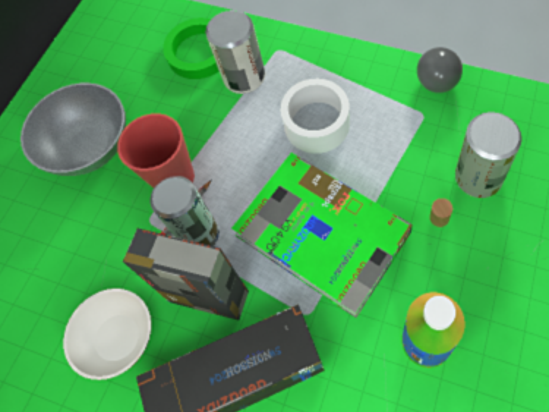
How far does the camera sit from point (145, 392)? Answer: 70 cm.
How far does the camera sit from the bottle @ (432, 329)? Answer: 61 cm.
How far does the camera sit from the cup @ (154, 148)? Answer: 84 cm.
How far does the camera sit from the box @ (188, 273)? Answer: 63 cm.
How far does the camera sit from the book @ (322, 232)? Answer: 78 cm.
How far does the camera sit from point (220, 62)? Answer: 84 cm.
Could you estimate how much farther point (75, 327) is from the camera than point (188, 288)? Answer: 11 cm.
